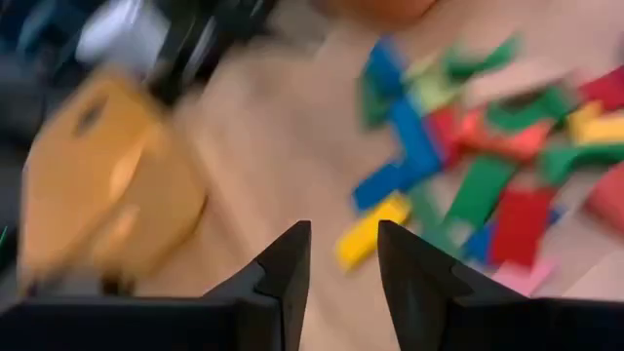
Query: L/R offset to the long blue block at pixel x=478, y=244 from the tips in centimeters? Use a full sentence.
Result: I need to move sideways to line up with the long blue block at pixel x=478, y=244, and the move is 12 centimeters right.
Query: find the forward offset of the long blue block at pixel x=478, y=244 from the fingertips along the gripper's pointing direction
I need it in centimeters. Use a full sentence.
Result: In the gripper's forward direction, the gap from the tips to the long blue block at pixel x=478, y=244 measures 12 centimeters.
